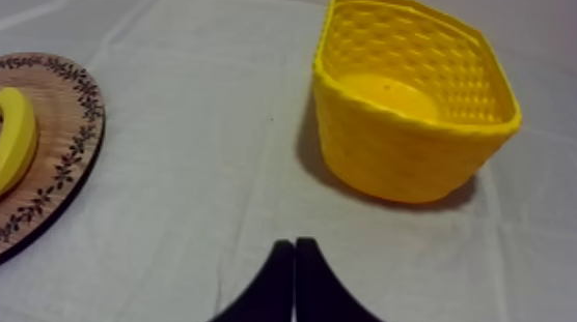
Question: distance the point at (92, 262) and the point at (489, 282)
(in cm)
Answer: About 32.0 centimeters, straight-line.

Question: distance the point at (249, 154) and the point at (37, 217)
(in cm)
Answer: About 19.5 centimeters, straight-line.

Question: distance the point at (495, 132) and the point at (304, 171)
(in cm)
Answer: About 16.8 centimeters, straight-line.

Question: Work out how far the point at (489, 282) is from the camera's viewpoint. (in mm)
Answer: The depth is 303 millimeters.

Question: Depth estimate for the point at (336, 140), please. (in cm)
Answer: The depth is 31.3 centimeters.

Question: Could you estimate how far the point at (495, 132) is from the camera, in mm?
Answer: Depth: 270 millimeters.

